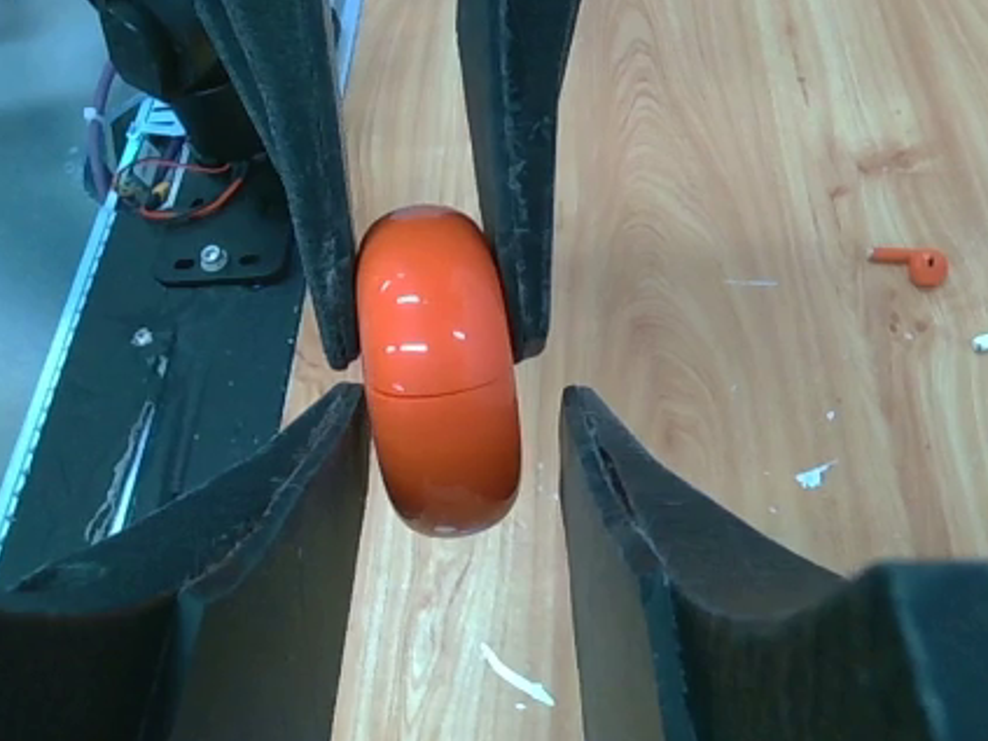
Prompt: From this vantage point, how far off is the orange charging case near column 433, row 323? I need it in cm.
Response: About 11.6 cm

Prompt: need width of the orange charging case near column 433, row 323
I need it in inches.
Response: About 0.8 in

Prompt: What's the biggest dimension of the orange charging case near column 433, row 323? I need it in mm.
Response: About 45 mm

